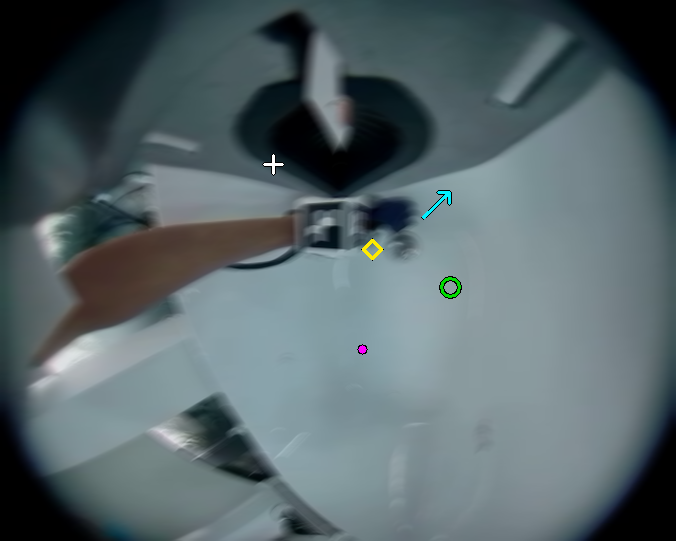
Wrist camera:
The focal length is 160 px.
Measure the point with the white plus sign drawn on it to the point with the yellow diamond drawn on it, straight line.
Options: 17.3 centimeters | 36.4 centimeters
36.4 centimeters
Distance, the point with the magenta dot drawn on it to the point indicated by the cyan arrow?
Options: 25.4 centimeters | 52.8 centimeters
52.8 centimeters
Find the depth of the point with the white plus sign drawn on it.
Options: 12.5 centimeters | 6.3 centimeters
6.3 centimeters
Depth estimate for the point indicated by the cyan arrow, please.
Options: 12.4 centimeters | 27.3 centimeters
27.3 centimeters
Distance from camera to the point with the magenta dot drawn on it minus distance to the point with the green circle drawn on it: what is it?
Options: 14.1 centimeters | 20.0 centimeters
20.0 centimeters
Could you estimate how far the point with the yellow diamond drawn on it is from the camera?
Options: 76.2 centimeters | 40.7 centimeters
40.7 centimeters
